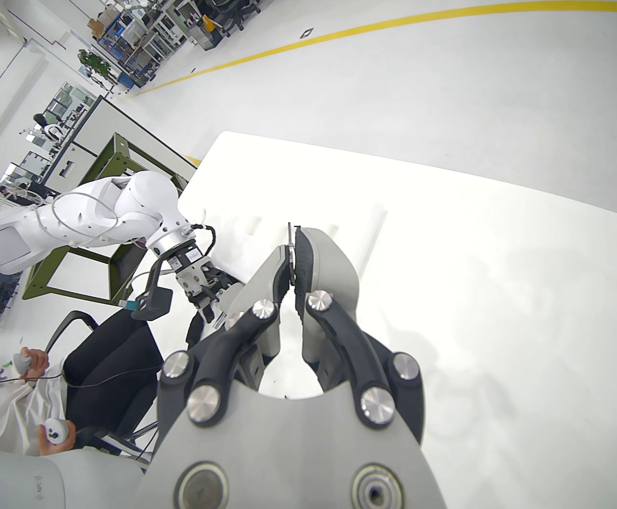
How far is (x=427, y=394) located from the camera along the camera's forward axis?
0.828 ft

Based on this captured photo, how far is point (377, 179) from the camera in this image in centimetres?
37.7

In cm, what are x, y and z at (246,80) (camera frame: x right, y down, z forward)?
(-54.9, -170.6, 230.4)

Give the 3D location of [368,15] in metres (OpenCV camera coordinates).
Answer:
(0.543, -1.788, 1.646)

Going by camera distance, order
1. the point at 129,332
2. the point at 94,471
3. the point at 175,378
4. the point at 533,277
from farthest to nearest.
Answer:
1. the point at 129,332
2. the point at 94,471
3. the point at 533,277
4. the point at 175,378

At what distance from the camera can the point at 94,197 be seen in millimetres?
355

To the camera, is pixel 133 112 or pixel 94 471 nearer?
pixel 94 471

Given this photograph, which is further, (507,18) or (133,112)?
(133,112)

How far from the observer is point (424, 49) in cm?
123.5

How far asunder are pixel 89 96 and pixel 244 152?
6349mm

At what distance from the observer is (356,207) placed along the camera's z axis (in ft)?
1.14

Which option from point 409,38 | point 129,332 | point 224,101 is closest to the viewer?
point 129,332

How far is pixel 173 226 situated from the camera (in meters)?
0.37

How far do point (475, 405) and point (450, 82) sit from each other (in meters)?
1.42

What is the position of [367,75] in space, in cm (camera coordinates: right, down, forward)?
(43.2, -108.4, 140.1)

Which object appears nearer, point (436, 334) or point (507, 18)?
point (436, 334)

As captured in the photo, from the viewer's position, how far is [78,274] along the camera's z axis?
2747mm

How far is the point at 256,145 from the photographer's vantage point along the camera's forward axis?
0.60 meters

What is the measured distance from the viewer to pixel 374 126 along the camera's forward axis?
1227mm

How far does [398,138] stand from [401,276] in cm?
105.1

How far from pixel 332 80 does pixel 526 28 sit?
3.602 ft

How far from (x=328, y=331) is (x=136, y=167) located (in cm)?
104.8

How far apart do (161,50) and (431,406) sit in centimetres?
678.6
